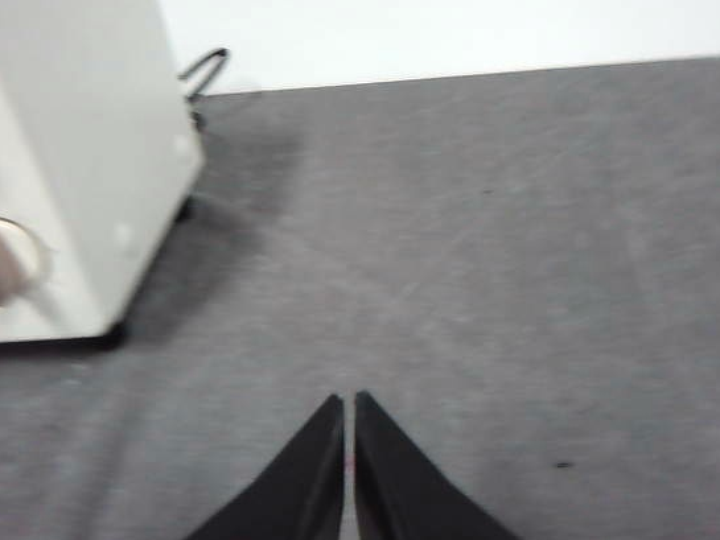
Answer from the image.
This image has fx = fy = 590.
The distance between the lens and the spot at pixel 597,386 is 0.275 metres.
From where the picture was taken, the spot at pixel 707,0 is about 0.619 metres away.
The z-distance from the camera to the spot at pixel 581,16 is 0.630 metres.
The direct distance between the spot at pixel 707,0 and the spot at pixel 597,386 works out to 0.537 metres.
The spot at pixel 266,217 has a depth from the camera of 0.434 metres.
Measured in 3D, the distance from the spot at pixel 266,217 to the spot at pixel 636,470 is 0.289 metres.
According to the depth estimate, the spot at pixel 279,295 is 0.353 metres from the camera.
